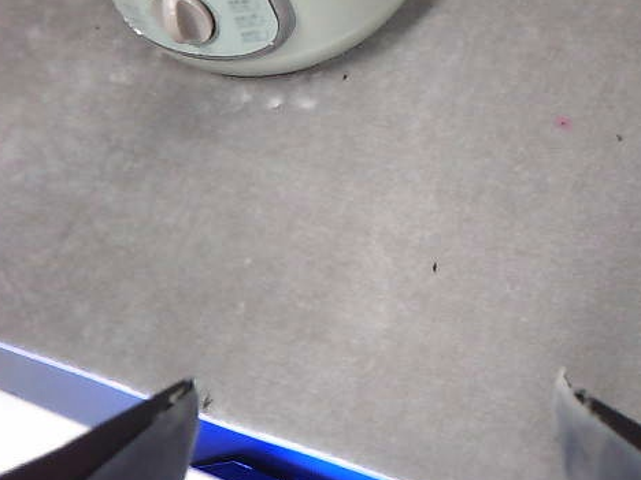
**Question:** Measure how far the pot seen at (280, 12) is from the gripper's fingertips. Tell me briefly.
**Answer:** Close to 0.305 meters.

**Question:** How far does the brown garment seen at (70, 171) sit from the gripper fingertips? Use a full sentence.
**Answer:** I can't answer that: there isn't a brown garment in the photo.

